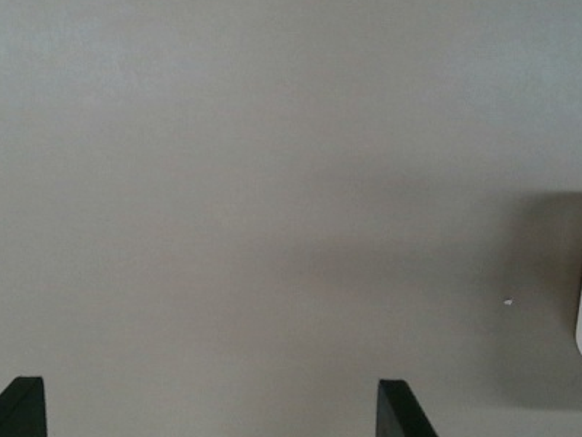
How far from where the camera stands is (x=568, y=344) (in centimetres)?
68.1

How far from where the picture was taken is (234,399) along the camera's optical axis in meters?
0.671

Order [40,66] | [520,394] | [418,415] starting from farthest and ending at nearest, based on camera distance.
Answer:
1. [520,394]
2. [40,66]
3. [418,415]

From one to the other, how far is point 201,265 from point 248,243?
59mm

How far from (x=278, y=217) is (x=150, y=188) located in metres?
0.146

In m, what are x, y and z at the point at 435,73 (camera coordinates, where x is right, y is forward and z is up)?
(0.154, 0.611, 0.155)

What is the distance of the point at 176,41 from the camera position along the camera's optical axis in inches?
23.15

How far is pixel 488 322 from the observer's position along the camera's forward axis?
670 mm

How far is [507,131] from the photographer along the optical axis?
2.062 feet

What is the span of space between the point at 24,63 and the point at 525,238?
1.924ft

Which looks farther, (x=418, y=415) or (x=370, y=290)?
(x=370, y=290)

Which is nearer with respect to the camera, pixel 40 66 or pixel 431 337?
pixel 40 66

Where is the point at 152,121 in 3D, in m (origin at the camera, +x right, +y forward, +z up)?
(-0.152, 0.603, 0.106)

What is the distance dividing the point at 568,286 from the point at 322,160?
0.316 meters

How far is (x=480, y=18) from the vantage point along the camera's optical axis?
60.3cm

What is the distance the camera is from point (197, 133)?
0.608 meters

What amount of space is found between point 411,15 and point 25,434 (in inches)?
22.32

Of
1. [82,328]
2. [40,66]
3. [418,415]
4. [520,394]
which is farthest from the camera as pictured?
[520,394]

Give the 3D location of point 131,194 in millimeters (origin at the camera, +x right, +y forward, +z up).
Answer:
(-178, 617, 27)

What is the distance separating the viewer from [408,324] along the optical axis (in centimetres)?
66.5

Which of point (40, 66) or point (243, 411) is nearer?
point (40, 66)

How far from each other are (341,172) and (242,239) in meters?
0.133

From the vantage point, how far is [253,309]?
0.651 m
